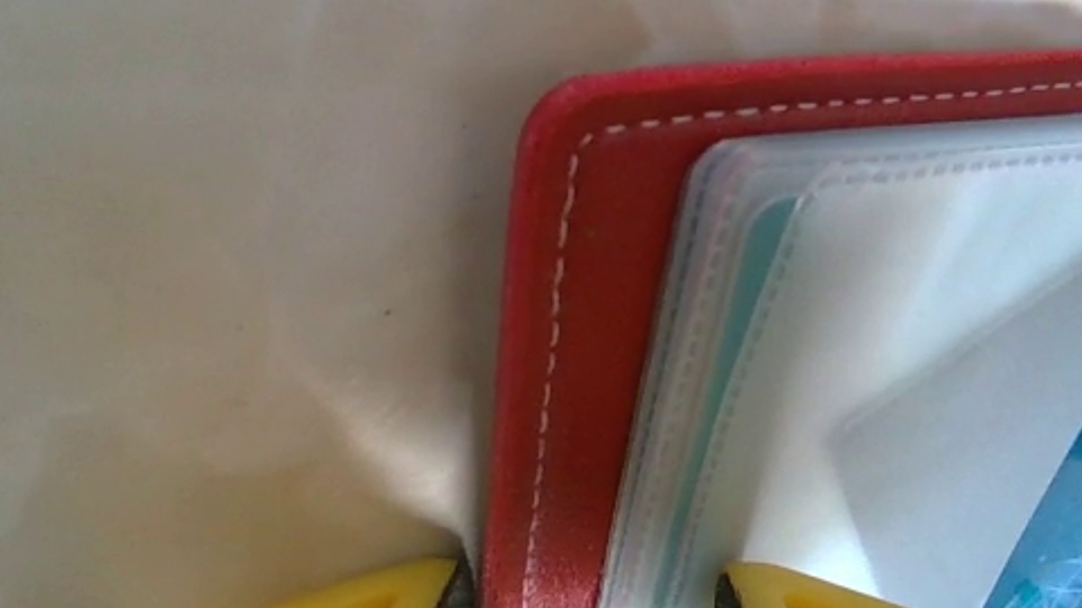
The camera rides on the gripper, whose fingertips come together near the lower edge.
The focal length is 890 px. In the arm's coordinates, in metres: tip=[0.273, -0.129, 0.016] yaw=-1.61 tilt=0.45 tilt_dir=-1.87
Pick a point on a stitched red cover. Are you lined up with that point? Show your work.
Stitched red cover: at (612, 145)
Where the gripper would land: (592, 601)
Offset right in the picture ≈ 0.001 m
Offset up in the picture ≈ 0.053 m
Picture right, in the arm's axes = (cos(yaw), sin(yaw)) = (cos(-1.61), sin(-1.61)) = (-0.039, -0.999)
Picture up, in the arm's axes = (-sin(yaw), cos(yaw)) = (0.999, -0.039)
Move = offset right × picture right + offset up × picture up = 0.001 × (-0.039, -0.999) + 0.053 × (0.999, -0.039) = (0.053, -0.003) m
Target = tip + move = (0.273, -0.129) + (0.053, -0.003) = (0.326, -0.132) m
Distance to move = √(0.053² + (-0.003)²) = 0.053 m
Lined up (within 0.02 m)? 0.053 ≥ 0.02, so no
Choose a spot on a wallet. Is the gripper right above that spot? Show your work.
Wallet: at (932, 336)
Where the gripper would land: (592, 601)
Offset right in the picture ≈ 0.031 m
Offset up in the picture ≈ 0.031 m
Picture right, in the arm's axes = (cos(yaw), sin(yaw)) = (cos(-1.61), sin(-1.61)) = (-0.039, -0.999)
Picture up, in the arm's axes = (-sin(yaw), cos(yaw)) = (0.999, -0.039)
Move = offset right × picture right + offset up × picture up = 0.031 × (-0.039, -0.999) + 0.031 × (0.999, -0.039) = (0.030, -0.032) m
Target = tip + move = (0.273, -0.129) + (0.030, -0.032) = (0.303, -0.161) m
Distance to move = √(0.030² + (-0.032)²) = 0.044 m
Lined up (within 0.02 m)? 0.044 ≥ 0.02, so no
